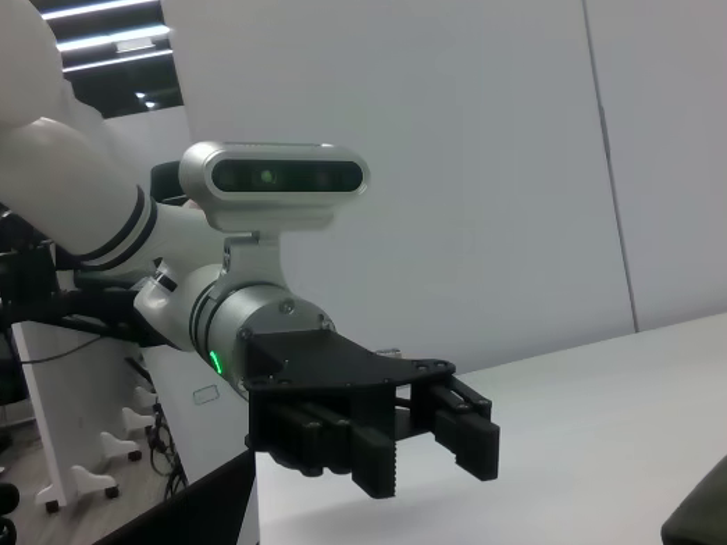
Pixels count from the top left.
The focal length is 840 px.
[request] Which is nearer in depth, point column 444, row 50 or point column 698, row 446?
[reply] point column 698, row 446
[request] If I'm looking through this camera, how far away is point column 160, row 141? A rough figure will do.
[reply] 183 inches
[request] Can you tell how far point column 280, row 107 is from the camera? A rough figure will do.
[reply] 33 inches
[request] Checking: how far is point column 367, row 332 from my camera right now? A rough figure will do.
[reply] 34 inches
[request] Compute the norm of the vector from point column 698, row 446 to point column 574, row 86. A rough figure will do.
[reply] 17 inches
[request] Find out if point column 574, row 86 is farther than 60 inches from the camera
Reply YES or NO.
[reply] NO
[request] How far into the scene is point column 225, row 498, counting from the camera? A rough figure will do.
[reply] 32 inches
